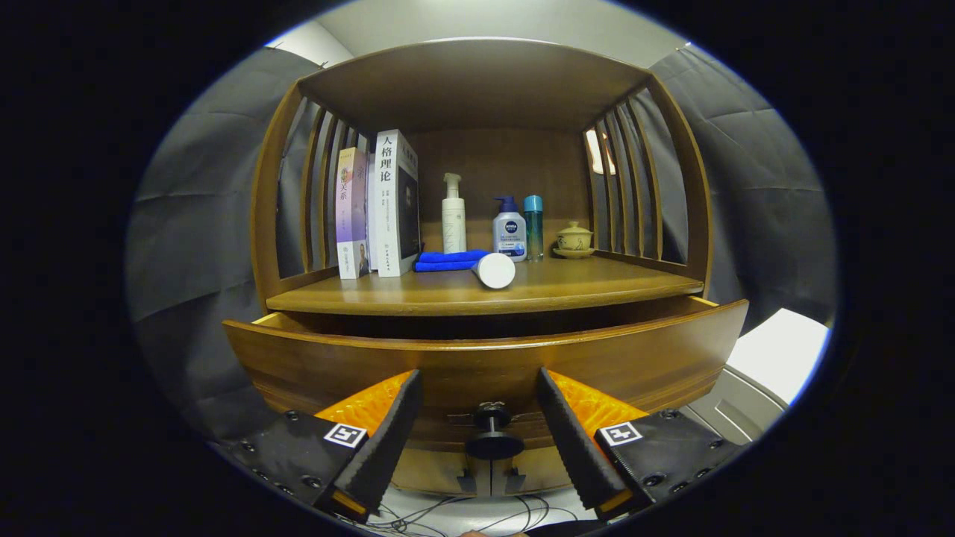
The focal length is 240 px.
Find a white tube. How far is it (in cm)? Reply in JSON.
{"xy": [495, 270], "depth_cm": 23.8}
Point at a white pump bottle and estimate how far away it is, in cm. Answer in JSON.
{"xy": [453, 215], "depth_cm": 42.2}
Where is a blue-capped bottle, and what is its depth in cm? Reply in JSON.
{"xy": [510, 229], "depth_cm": 42.7}
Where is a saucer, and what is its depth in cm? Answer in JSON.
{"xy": [574, 255], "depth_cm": 45.6}
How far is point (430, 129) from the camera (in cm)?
46.7
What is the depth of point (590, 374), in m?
0.14
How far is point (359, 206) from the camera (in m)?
0.33
